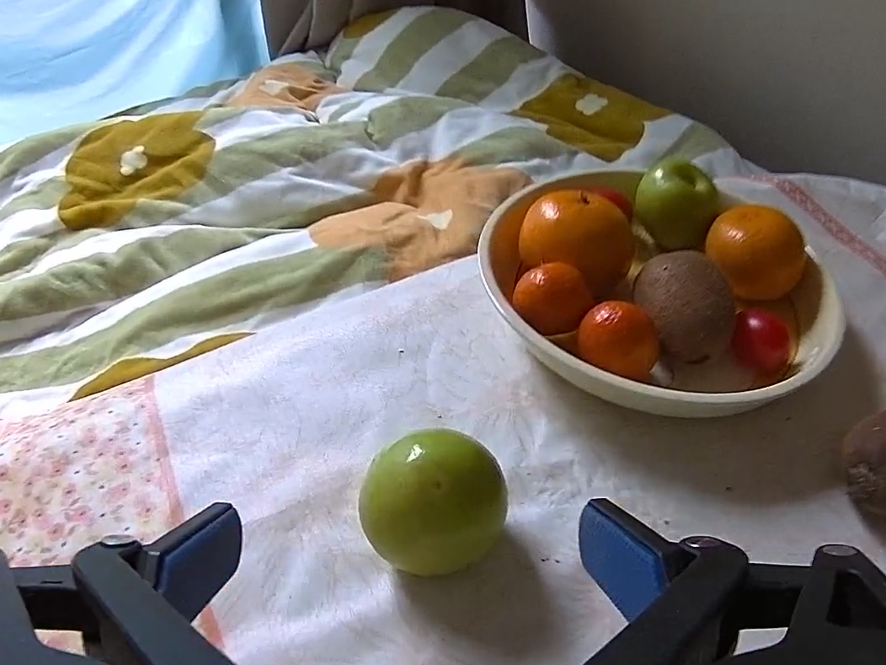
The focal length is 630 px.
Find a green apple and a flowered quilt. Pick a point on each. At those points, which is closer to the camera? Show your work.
Green apple: pixel (432, 496), depth ≈ 20.6 cm
Flowered quilt: pixel (53, 268), depth ≈ 69.3 cm
Depths: 20.6 < 69.3
Closer: green apple
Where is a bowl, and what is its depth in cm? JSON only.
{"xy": [816, 340], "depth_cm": 26.9}
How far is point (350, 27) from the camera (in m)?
1.112
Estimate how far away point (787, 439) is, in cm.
25.9
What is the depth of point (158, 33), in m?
1.194
